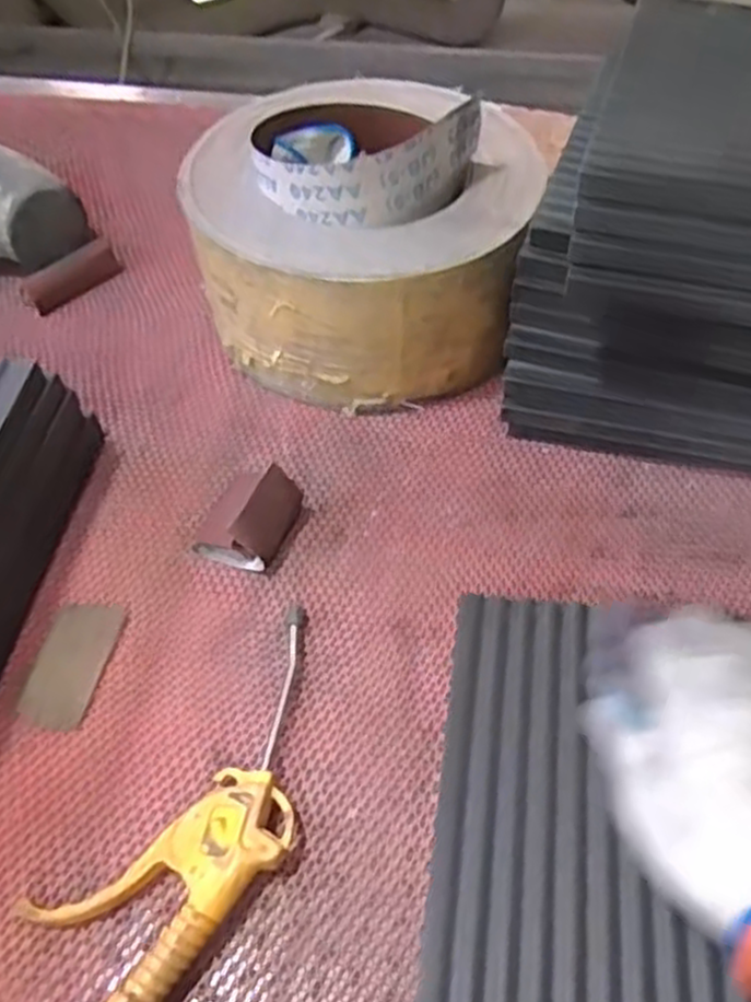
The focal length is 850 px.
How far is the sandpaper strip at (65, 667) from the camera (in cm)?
47.6
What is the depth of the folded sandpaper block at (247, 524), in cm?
51.5
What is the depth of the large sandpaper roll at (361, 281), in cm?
60.9
